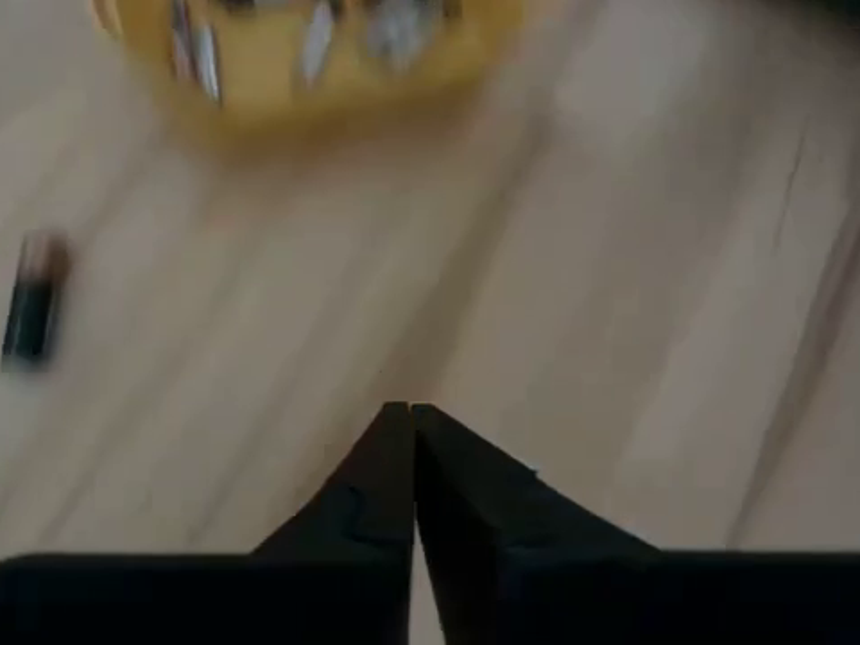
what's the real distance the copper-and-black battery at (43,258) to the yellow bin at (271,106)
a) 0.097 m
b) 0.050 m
a) 0.097 m
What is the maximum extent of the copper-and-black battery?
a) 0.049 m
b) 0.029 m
a) 0.049 m
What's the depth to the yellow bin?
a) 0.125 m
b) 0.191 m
b) 0.191 m
